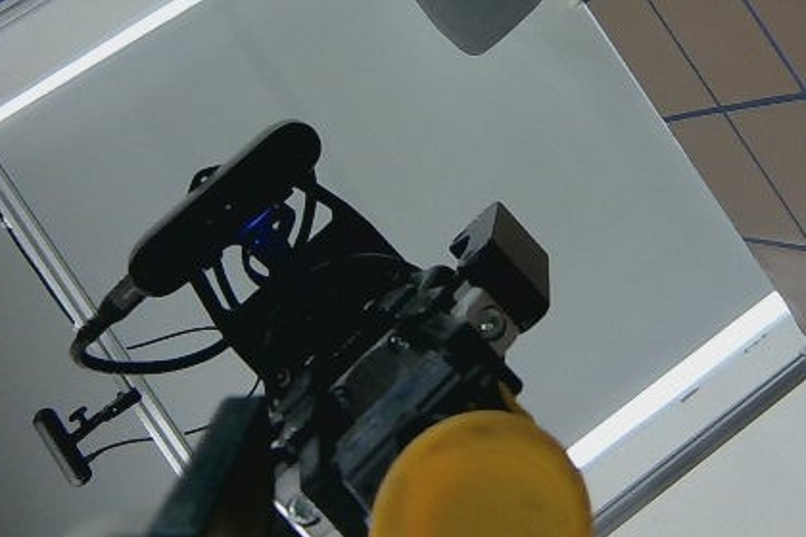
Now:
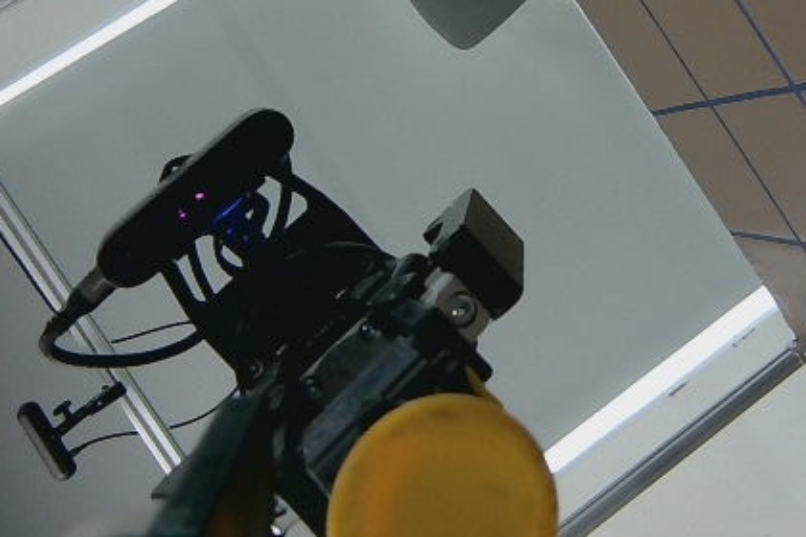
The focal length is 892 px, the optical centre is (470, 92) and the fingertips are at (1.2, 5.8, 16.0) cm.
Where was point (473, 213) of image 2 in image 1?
[500, 228]
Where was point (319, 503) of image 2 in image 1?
[357, 515]
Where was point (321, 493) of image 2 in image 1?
[359, 506]
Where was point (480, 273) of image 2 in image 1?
[509, 288]
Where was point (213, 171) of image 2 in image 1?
[242, 183]
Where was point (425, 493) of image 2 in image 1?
[465, 508]
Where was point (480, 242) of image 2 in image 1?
[509, 258]
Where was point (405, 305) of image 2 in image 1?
[435, 319]
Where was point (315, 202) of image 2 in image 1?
[340, 212]
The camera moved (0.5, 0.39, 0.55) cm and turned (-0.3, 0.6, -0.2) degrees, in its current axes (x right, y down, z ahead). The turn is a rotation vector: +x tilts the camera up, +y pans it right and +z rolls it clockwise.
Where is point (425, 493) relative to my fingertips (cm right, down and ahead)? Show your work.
Match in image 1: (465, 508)
Lens distortion: small
Without the rotation = (465, 508) rotated by (0.3, -0.6, 0.2) degrees = (454, 502)
Disparity in x = 454 - 425 = 29 px
Pixels from centre = 454 - 470 = -16 px
Depth = (focal length · move right - pixels from centre · move ahead) / disparity = (892 · 0.5 - (-16) · 0.55) / 29 = (446 - (-8.8)) / 29 = 454.8 / 29 = 15.7 cm
Right of the camera = (x - centre x) · depth / focal length = (425 - 470) · 15.7 / 892 = -0.8 cm
Down from the camera = (y - centre y) · depth / focal length = (493 - 92) · 15.7 / 892 = 7.1 cm
From the fingertips = (right, down, depth) - fingertips = (-0.8, 7.1, 15.7) - (1.2, 5.8, 16.0) = (-2.0, 1.3, -0.3) cm
Between the fingers? maybe
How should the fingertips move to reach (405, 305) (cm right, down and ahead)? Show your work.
Match in image 1: (435, 319)
Lens distortion: small
Without the rotation = (435, 319) rotated by (0.3, -0.6, 0.2) degrees = (425, 314)
Disparity in x = 425 - 405 = 20 px
Pixels from centre = 425 - 470 = -45 px
Depth = (focal length · move right - pixels from centre · move ahead) / disparity = (892 · 0.5 - (-45) · 0.55) / 20 = (446 - (-24.75)) / 20 = 470.75 / 20 = 23.5 cm
Right of the camera = (x - centre x) · depth / focal length = (405 - 470) · 23.5 / 892 = -1.7 cm
Down from the camera = (y - centre y) · depth / focal length = (305 - 92) · 23.5 / 892 = 5.6 cm
From the fingertips = (right, down, depth) - fingertips = (-1.7, 5.6, 23.5) - (1.2, 5.8, 16.0) = (-2.9, -0.2, 7.5) cm
Between the fingers? no
